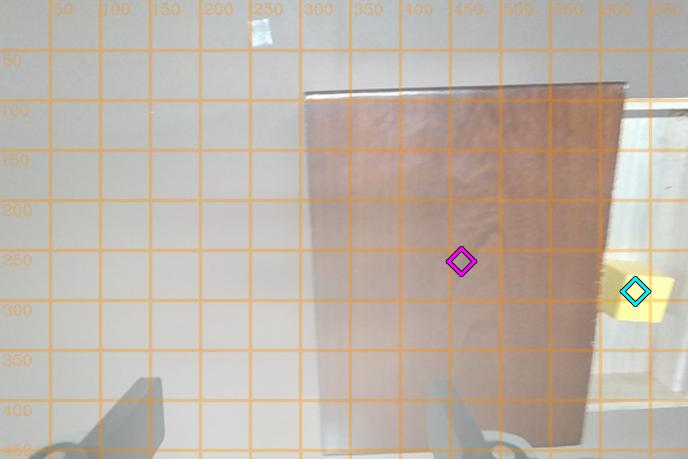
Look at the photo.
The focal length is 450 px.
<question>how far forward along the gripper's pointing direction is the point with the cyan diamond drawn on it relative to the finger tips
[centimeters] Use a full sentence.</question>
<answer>In the pointing direction, the distance still to close between the jaws and the point with the cyan diamond drawn on it is 27.4 cm.</answer>
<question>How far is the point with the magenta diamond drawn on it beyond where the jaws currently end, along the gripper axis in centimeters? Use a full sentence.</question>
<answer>The forward distance from the fingertips along the gripper's pointing direction to the point with the magenta diamond drawn on it is 22.6 cm.</answer>
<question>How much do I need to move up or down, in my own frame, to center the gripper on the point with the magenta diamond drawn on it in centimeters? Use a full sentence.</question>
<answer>From the hand camera's perspective, the point with the magenta diamond drawn on it is offset from the gripper centerline by 0.6 cm up.</answer>
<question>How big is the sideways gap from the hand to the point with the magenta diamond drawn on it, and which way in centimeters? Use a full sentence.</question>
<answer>To be in line with the point with the magenta diamond drawn on it, the fingertips should slide 12.8 cm right.</answer>
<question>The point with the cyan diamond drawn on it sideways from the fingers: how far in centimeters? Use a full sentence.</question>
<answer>To be in line with the point with the cyan diamond drawn on it, the fingertips should slide 31.5 cm right.</answer>
